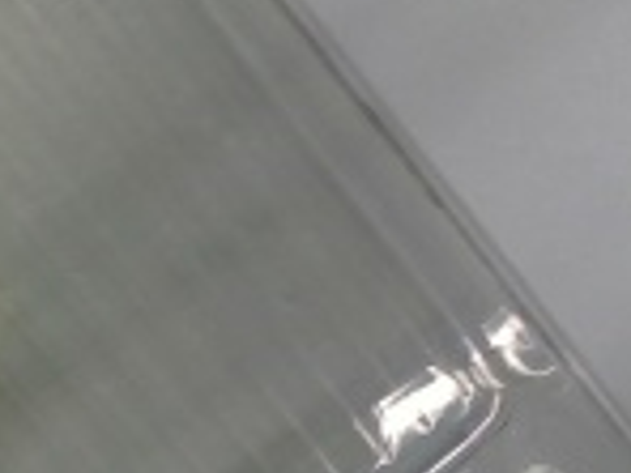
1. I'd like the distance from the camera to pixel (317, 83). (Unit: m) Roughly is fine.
0.19
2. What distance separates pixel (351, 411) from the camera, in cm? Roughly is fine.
20
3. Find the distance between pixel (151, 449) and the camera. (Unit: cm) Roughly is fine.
19
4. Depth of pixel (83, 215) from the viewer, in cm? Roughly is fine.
19
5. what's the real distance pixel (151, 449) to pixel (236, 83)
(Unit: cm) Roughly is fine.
8
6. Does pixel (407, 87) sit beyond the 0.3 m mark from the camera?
no
